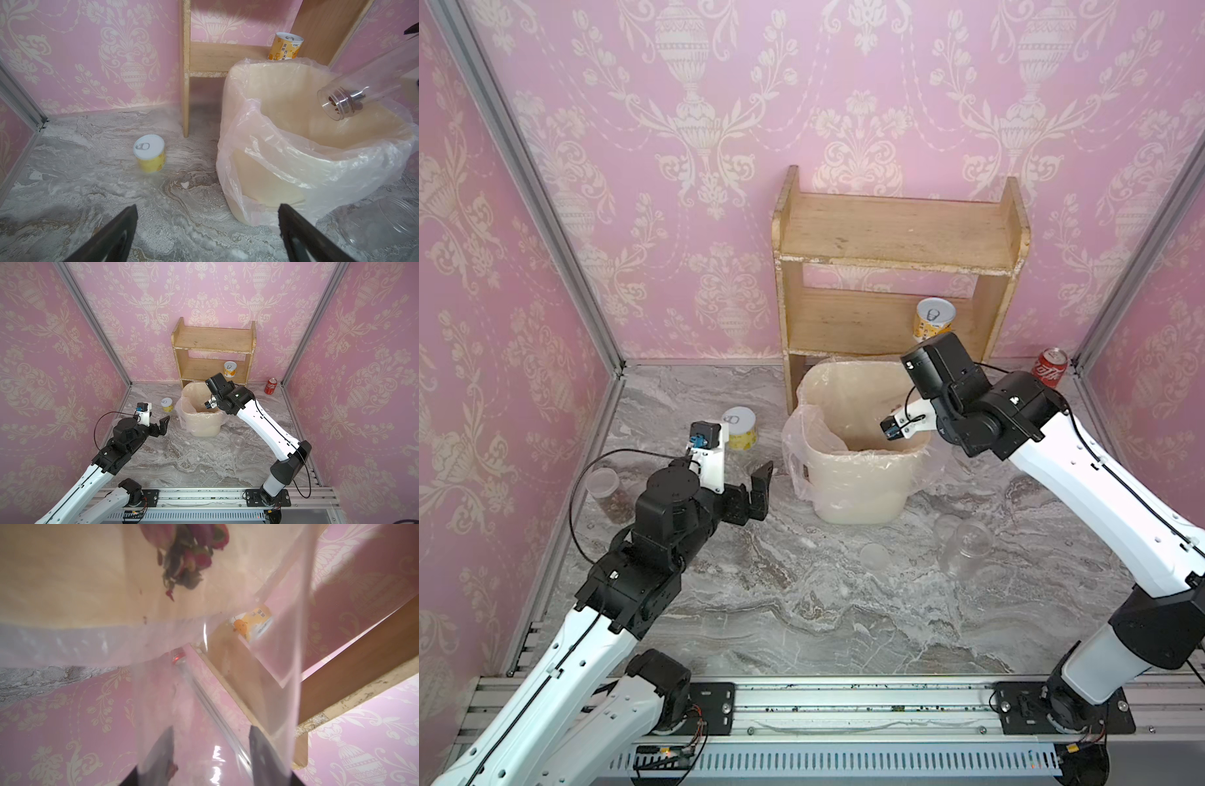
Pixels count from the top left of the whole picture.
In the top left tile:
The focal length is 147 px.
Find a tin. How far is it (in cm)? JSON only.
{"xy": [149, 154], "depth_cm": 35.7}
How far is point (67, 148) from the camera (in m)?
0.412
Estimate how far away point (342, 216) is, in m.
0.369
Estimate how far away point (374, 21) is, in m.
0.574
